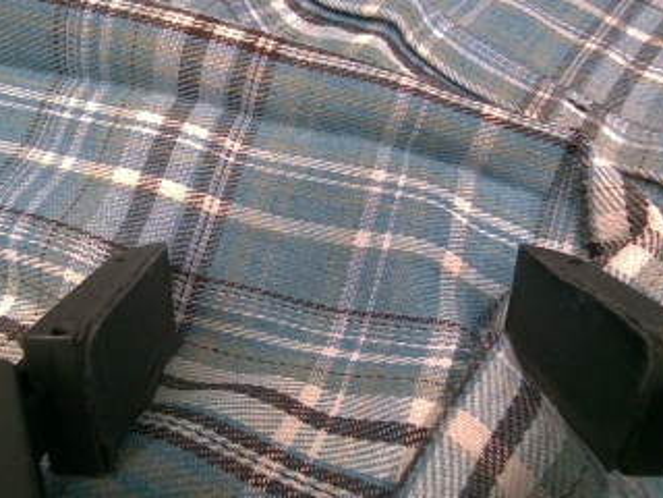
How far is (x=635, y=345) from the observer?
2.51 inches

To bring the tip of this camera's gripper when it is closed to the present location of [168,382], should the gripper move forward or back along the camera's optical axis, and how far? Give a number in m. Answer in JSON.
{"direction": "back", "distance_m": 0.029}

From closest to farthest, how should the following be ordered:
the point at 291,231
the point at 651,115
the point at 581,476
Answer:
the point at 581,476, the point at 291,231, the point at 651,115

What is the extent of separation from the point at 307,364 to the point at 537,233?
2.49 inches

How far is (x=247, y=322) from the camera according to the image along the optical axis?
0.304 ft

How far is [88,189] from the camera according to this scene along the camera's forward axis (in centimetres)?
9.4

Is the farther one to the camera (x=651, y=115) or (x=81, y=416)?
(x=651, y=115)

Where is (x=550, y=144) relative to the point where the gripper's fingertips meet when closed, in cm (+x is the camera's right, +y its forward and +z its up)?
(5.2, 0.1, 3.4)

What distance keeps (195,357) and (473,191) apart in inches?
2.94

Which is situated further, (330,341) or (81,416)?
(330,341)

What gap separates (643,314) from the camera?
0.066 meters

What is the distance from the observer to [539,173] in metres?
0.114

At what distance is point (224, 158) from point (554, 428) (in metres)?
0.085

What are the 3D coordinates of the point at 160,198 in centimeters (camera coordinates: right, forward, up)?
(-3.7, 9.5, 1.1)

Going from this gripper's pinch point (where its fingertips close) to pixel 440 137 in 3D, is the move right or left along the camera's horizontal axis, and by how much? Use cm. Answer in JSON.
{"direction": "right", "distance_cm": 2.4}

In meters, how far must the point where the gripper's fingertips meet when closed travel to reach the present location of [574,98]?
0.084

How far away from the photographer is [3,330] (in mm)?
84

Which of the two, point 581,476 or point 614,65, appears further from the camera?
point 614,65

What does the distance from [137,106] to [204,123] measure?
16mm

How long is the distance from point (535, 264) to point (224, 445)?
6.5 cm

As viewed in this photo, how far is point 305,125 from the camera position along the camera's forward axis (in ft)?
0.352

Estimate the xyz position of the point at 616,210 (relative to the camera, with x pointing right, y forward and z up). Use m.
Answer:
(0.068, 0.112, 0.009)

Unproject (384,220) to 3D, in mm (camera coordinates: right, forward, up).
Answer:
(12, 103, 6)

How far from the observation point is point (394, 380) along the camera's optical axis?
0.302ft

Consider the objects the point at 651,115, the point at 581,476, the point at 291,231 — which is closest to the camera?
the point at 581,476

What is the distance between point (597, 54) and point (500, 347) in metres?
0.107

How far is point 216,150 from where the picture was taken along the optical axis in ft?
0.332
